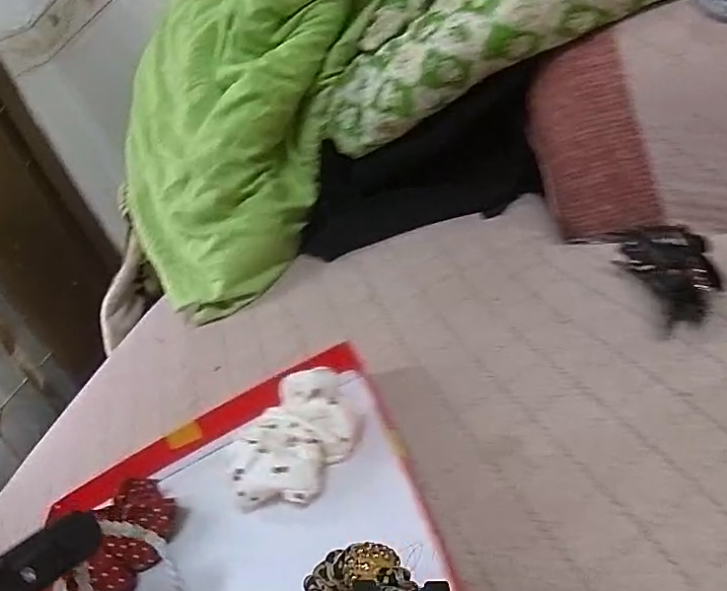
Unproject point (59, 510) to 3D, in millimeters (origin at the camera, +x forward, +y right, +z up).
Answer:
(402, -236, -152)

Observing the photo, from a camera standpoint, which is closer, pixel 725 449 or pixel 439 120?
pixel 725 449

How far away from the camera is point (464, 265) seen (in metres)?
0.495

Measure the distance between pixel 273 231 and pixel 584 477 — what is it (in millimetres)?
421

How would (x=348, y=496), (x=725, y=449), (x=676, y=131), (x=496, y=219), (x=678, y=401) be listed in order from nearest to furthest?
(x=725, y=449) → (x=678, y=401) → (x=348, y=496) → (x=676, y=131) → (x=496, y=219)

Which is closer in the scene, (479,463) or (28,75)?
(479,463)

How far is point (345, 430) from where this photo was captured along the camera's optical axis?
1.097 feet

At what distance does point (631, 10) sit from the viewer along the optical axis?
1.410ft

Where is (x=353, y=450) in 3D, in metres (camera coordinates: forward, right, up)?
(0.341, -0.006, -0.089)

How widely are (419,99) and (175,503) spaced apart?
1.289ft

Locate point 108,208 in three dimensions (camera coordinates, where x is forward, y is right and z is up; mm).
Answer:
(1110, -493, 189)

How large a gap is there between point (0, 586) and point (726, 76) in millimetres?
527

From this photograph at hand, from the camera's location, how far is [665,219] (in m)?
0.451

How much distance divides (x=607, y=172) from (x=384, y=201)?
0.218 metres

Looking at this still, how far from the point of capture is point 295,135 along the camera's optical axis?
0.631 meters

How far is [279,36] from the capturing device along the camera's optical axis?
585 millimetres

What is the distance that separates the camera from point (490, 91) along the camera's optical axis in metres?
0.522

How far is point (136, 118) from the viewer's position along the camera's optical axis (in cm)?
72.0

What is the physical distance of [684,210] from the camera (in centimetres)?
43.9

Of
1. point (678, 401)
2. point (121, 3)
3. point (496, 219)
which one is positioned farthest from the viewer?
point (121, 3)

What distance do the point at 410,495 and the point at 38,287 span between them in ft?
3.081

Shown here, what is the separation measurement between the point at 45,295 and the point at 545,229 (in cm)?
87.4

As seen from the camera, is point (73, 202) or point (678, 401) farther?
point (73, 202)
